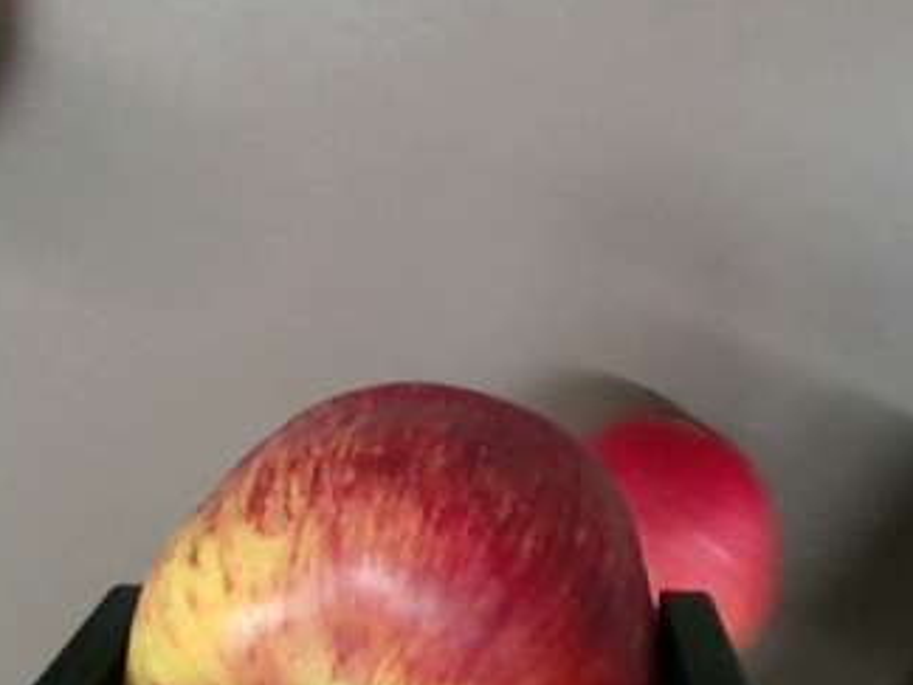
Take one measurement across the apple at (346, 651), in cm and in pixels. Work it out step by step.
Actual size ≈ 6.4 cm
Edge pixels: (128, 651), (652, 651)
Size in the image = 652 − 128 = 524 px
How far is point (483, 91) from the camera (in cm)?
37.6
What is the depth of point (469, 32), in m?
0.37
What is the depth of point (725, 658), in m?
0.14
